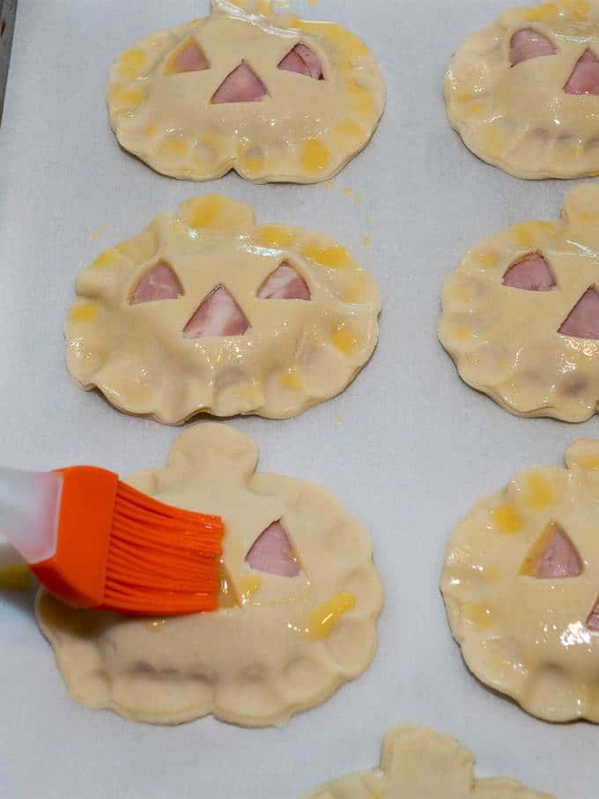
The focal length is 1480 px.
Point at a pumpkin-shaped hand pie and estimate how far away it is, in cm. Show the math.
Position in the image: (259, 610)
Edges: (90, 706), (351, 518)
Size in the image = √((351 - 90)² + (706 - 518)²) = 322 px
Actual size ≈ 8.8 cm
Depth = focal length × actual size / size in the image = 1480 × 8.8 / 322 = 40.4 cm
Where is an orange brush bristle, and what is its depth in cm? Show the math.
Position in the image: (131, 551)
Edges: (59, 526), (219, 580)
Size in the image = √((219 - 59)² + (580 - 526)²) = 169 px
Actual size ≈ 4.5 cm
Depth = focal length × actual size / size in the image = 1480 × 4.5 / 169 = 39.4 cm
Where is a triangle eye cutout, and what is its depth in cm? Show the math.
Position in the image: (217, 316)
Edges: (183, 329), (240, 308)
Size in the image = √((240 - 183)² + (329 - 308)²) = 61 px
Actual size ≈ 1.8 cm
Depth = focal length × actual size / size in the image = 1480 × 1.8 / 61 = 43.7 cm
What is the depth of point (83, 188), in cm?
47.5
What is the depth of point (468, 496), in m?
0.430
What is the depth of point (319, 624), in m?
0.405
